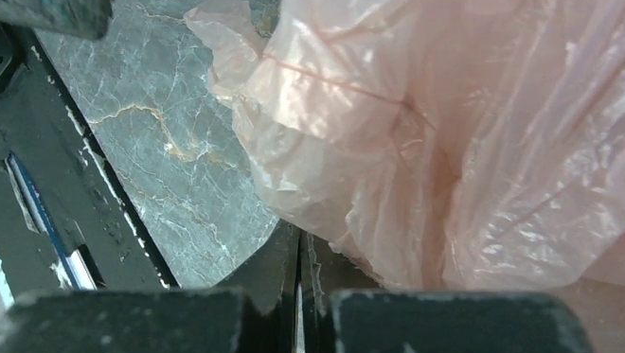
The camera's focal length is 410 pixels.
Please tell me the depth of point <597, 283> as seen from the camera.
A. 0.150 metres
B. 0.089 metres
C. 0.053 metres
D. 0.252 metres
A. 0.150 metres
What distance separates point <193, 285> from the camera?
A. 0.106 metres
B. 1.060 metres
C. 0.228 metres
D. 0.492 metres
C. 0.228 metres
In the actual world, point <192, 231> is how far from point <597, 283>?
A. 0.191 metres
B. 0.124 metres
A. 0.191 metres
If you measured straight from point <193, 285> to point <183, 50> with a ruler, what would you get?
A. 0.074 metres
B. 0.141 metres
B. 0.141 metres
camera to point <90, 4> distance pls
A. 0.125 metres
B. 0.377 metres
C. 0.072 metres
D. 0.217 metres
C. 0.072 metres
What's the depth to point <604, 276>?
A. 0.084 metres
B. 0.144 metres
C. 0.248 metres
B. 0.144 metres
